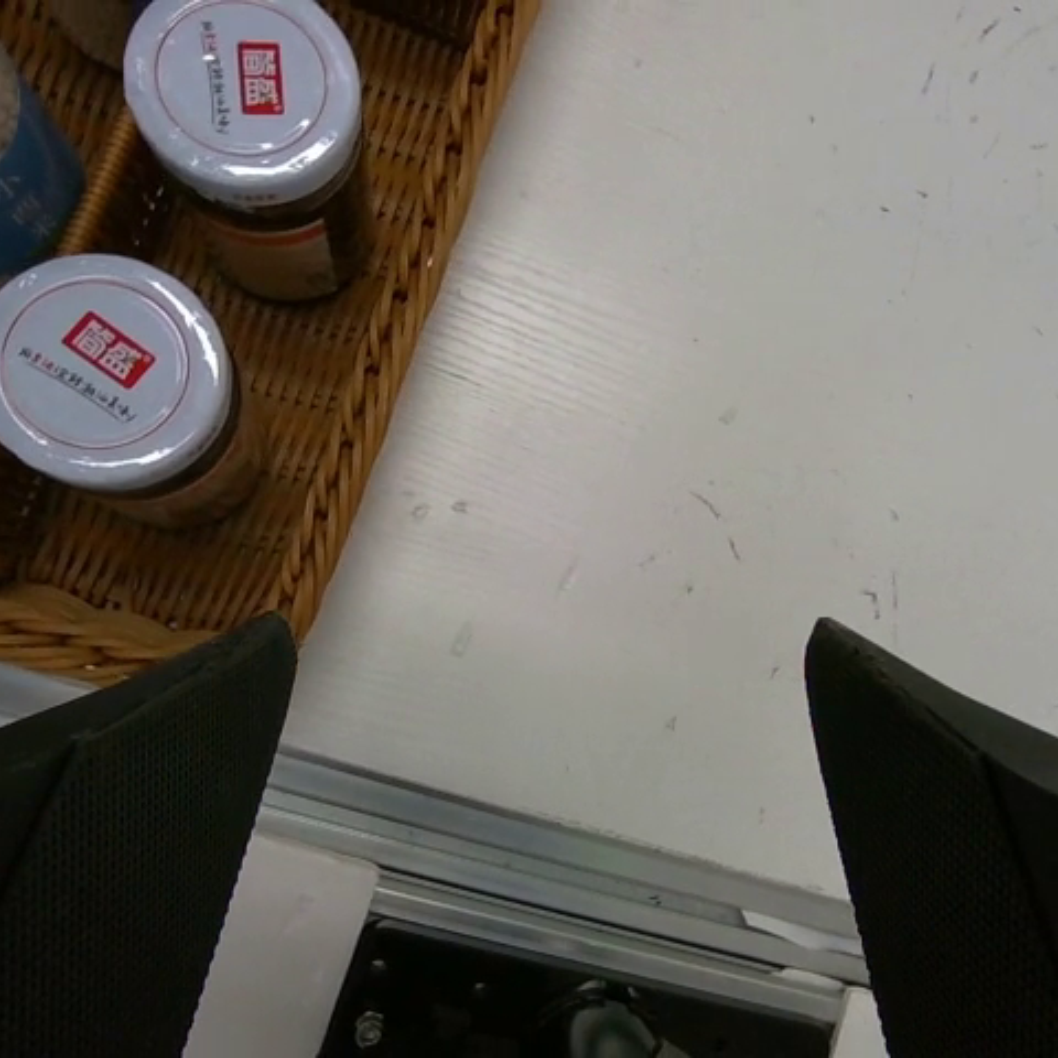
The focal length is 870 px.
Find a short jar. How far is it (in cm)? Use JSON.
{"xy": [104, 380], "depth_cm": 21.9}
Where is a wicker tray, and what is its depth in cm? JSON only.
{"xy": [1, 563], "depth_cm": 28.2}
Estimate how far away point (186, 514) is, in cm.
28.2
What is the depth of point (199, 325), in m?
0.227
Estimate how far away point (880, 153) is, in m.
0.388
